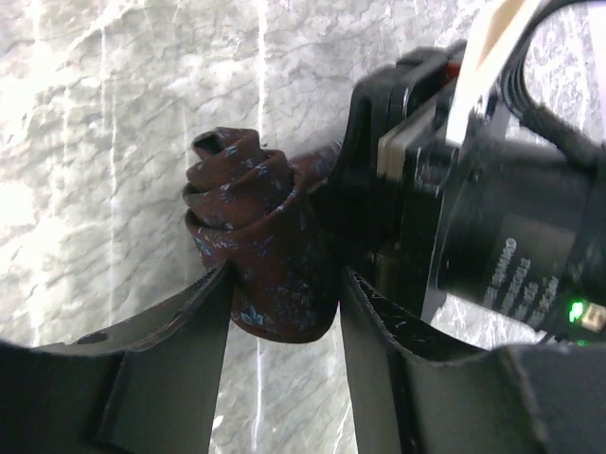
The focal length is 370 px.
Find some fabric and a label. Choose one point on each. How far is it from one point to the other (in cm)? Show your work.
Fabric: at (251, 217), depth ≈ 13.4 cm
Label: at (525, 267), depth ≈ 10.0 cm
Offset across the image ≈ 8.0 cm
Depth offset = 13.4 − 10.0 = 3.4 cm
Total distance = √(offset across the image² + depth offset²) = √(8.0² + 3.4²) = 8.7 cm
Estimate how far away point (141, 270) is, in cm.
18.1
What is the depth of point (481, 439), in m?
0.040
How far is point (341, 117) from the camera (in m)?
0.239
